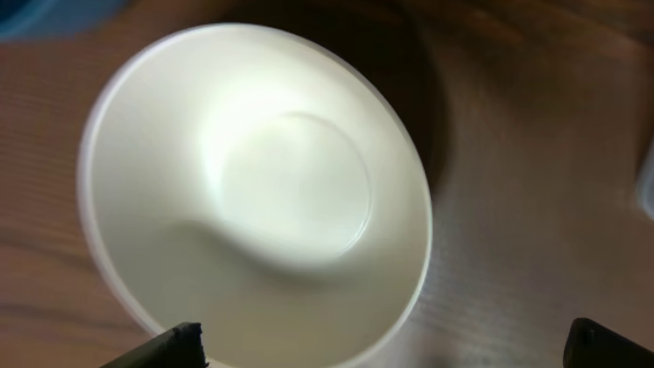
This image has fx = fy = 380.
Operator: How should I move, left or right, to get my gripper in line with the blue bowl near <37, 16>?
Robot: Left.
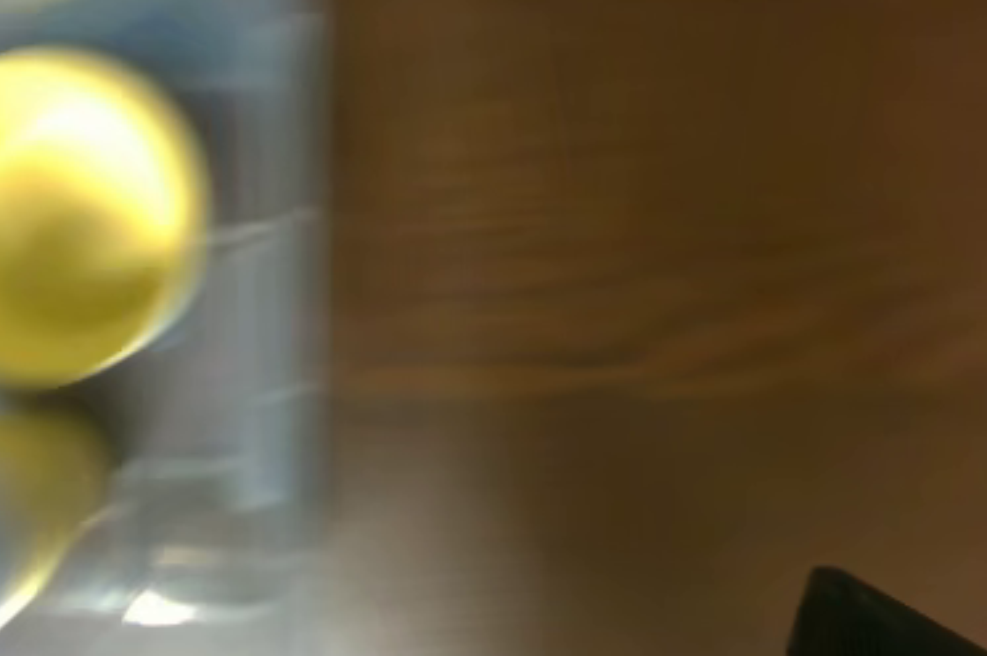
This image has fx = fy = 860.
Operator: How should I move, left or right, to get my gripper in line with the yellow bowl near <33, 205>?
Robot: Left.
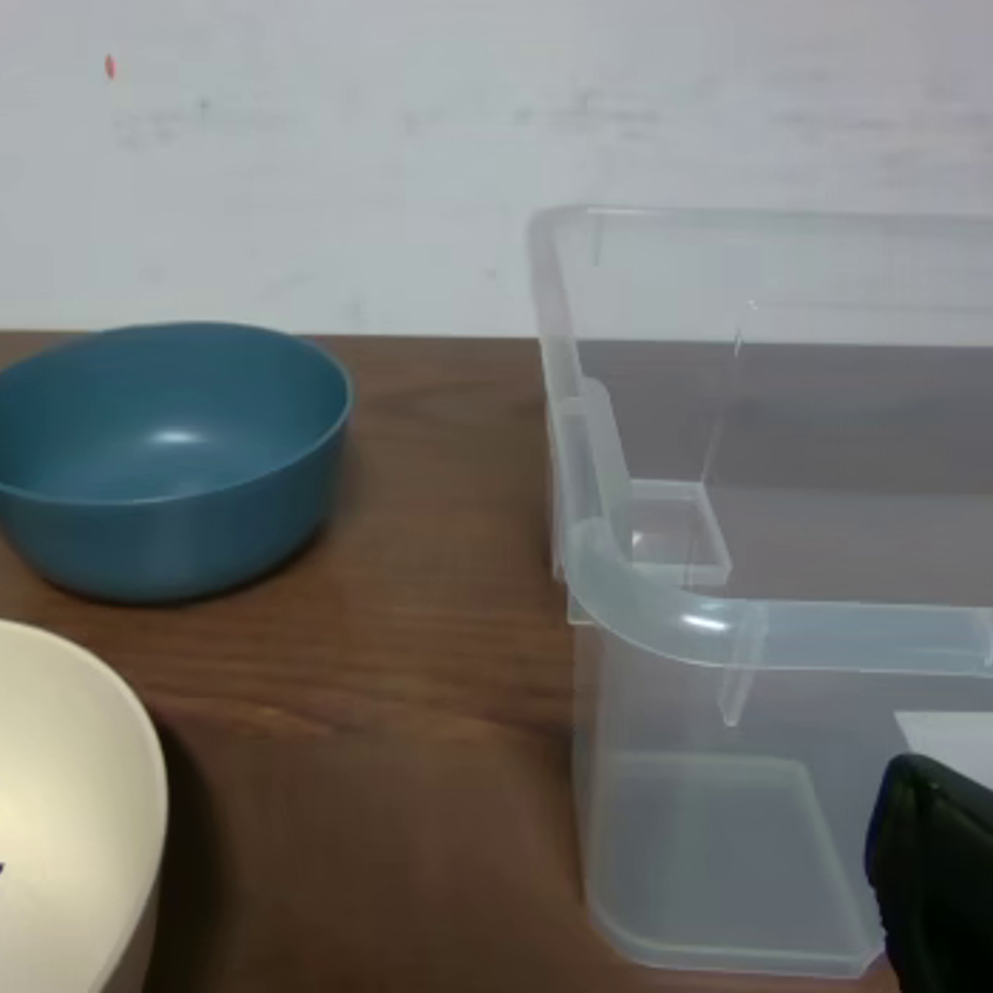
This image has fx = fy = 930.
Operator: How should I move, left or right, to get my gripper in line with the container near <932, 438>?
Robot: Right.
